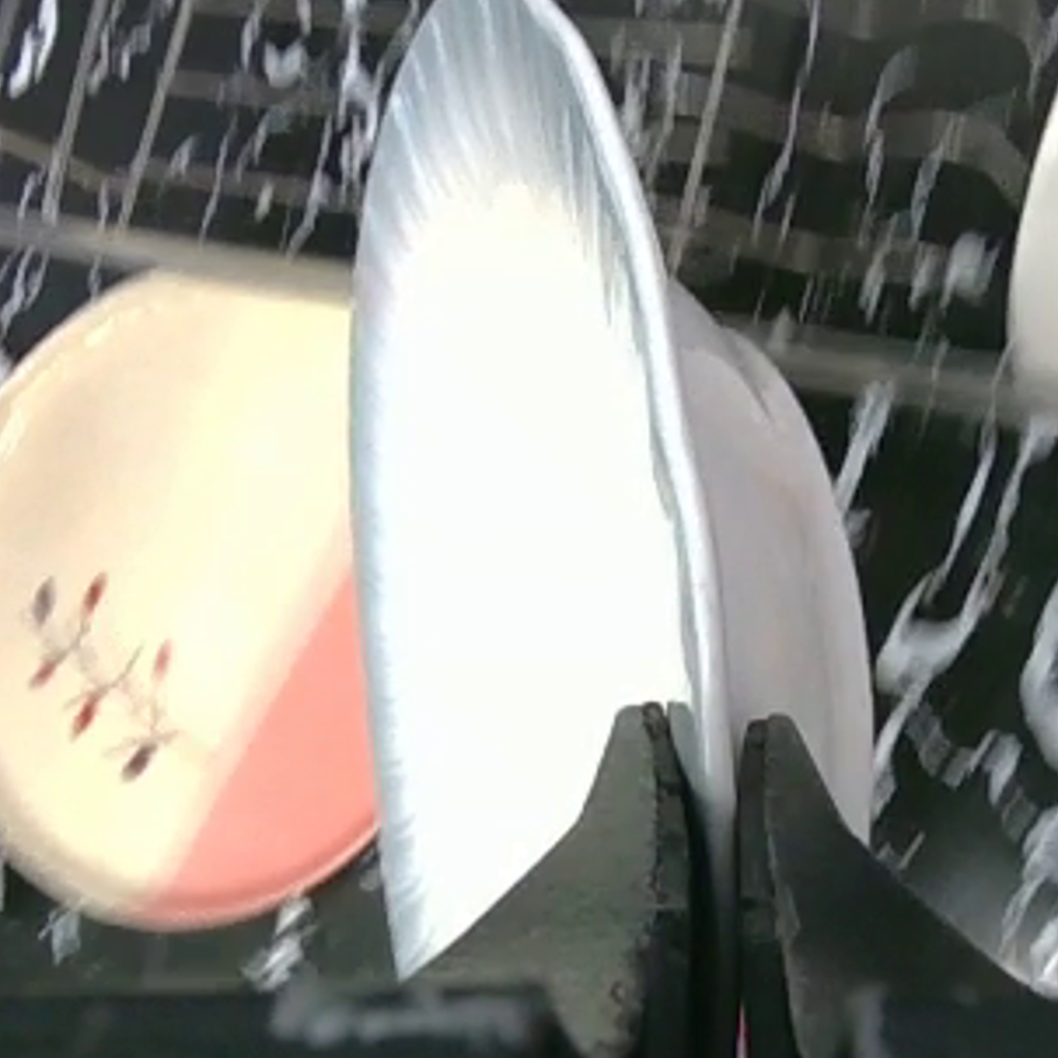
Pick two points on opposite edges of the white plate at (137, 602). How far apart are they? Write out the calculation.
True size ≈ 21.0 cm
Edges: (122, 285), (155, 927)
Size in pixels = √((155 − 122)² + (927 − 285)²) = 643 px
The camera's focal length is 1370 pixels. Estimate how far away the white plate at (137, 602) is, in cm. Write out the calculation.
Distance from the camera = focal length × true size / size in pixels = 1370 × 21.0 / 643 = 44.7 cm
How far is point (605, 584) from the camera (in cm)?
22.8
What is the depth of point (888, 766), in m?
0.378
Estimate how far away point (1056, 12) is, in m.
0.391
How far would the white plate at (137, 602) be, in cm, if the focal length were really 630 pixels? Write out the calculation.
Distance from the camera = focal length × true size / size in pixels = 630 × 21.0 / 643 = 20.6 cm
